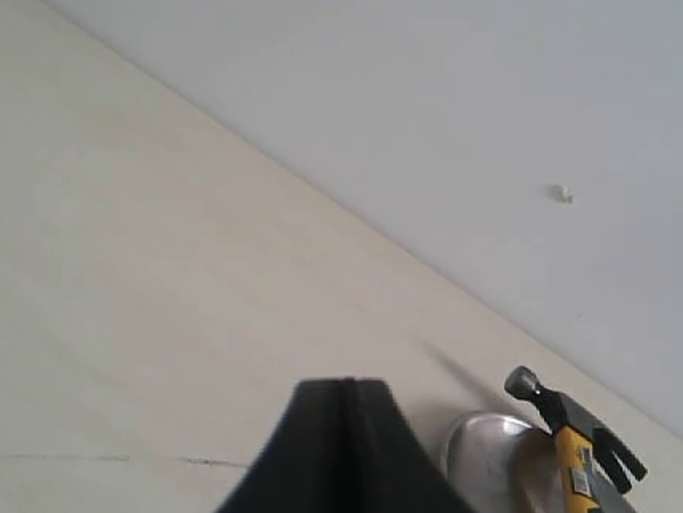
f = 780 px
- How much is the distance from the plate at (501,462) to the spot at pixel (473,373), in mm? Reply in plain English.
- Just about 95 millimetres.
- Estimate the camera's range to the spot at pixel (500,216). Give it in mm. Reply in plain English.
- It's 660 millimetres away.
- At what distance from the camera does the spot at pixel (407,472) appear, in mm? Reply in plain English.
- Roughly 89 millimetres.
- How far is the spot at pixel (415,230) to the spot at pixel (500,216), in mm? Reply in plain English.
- About 74 millimetres.
